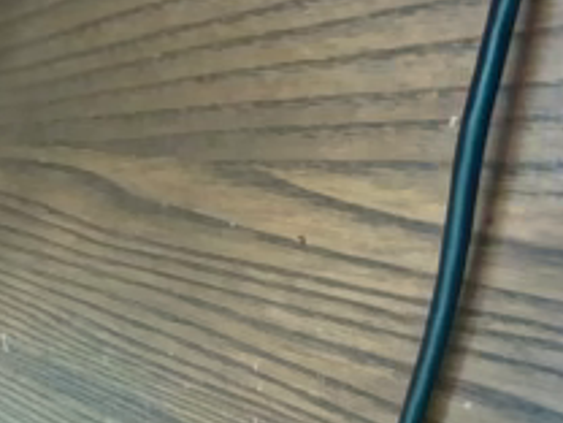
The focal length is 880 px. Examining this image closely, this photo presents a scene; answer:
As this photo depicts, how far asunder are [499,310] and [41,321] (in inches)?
6.19

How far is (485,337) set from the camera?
186 millimetres

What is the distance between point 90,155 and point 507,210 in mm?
124

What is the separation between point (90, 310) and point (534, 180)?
0.464 ft

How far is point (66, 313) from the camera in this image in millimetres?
277

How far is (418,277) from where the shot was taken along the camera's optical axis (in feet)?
0.635

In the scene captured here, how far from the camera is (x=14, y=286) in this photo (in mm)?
294

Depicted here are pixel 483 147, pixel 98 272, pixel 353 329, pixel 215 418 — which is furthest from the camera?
pixel 98 272

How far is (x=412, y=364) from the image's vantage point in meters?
0.197

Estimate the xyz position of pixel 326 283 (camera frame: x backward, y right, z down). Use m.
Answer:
(-0.209, 0.009, 0.016)

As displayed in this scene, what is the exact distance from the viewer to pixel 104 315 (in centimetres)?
26.4

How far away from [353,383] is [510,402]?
36 millimetres

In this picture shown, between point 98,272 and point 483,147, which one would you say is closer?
point 483,147

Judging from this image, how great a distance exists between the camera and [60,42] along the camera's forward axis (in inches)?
10.11

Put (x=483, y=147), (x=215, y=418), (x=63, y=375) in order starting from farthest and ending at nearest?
1. (x=63, y=375)
2. (x=215, y=418)
3. (x=483, y=147)

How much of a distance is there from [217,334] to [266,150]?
5.2 cm

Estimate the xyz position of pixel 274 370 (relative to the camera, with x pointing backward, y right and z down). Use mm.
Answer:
(-222, -2, 39)

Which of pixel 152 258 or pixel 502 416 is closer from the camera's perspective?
pixel 502 416

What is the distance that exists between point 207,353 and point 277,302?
0.101 ft

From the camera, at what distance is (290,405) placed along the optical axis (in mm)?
221

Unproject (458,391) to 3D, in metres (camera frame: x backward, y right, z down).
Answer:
(-0.192, 0.034, 0.037)

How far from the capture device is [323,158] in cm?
20.4
